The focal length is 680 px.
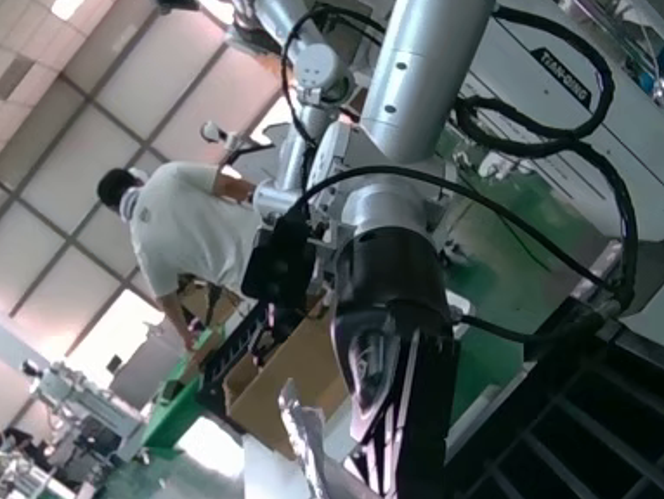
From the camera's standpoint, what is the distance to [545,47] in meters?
1.516

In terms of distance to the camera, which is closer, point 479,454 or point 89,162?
point 479,454

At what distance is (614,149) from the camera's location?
1.581 meters

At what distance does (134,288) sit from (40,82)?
2.268 meters

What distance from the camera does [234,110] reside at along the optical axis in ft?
22.751

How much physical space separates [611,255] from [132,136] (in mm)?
5931

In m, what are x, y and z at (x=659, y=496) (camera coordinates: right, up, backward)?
(0.198, -0.150, -0.416)

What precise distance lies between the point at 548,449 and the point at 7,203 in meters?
7.250

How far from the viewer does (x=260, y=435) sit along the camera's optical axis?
1.258 meters

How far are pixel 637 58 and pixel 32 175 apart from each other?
19.547ft

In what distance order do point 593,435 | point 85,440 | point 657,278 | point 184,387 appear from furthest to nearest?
point 85,440 → point 184,387 → point 657,278 → point 593,435

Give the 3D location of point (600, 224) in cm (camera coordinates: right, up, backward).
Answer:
(68.8, 6.3, -179.8)

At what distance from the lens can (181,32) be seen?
22.466 ft

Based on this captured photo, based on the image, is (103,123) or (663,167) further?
(103,123)

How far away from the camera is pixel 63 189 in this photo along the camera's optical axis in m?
6.868

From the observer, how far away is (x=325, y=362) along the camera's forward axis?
4.124 feet

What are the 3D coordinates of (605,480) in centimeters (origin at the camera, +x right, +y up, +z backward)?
(18.6, -15.7, -46.7)

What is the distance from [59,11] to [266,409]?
5.937 meters

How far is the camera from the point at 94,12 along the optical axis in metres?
6.748

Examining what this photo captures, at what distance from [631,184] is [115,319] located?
6202 millimetres

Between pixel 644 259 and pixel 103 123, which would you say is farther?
pixel 103 123

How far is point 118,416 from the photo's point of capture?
20.037 feet

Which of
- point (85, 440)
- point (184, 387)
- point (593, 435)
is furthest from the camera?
point (85, 440)
